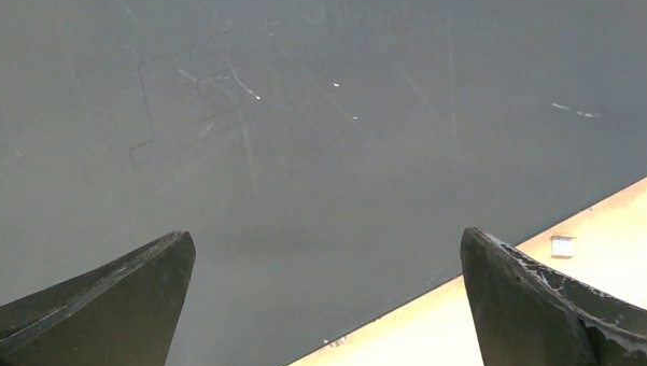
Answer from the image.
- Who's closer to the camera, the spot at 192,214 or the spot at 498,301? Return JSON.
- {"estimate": "spot at 498,301"}
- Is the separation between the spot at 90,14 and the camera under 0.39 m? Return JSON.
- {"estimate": true}
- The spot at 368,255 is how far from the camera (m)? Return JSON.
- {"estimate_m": 0.237}
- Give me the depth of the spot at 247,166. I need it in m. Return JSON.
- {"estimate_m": 0.235}
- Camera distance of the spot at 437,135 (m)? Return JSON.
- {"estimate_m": 0.246}
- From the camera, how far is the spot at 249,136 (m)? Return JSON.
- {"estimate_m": 0.237}
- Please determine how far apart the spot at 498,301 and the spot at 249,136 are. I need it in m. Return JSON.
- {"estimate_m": 0.158}
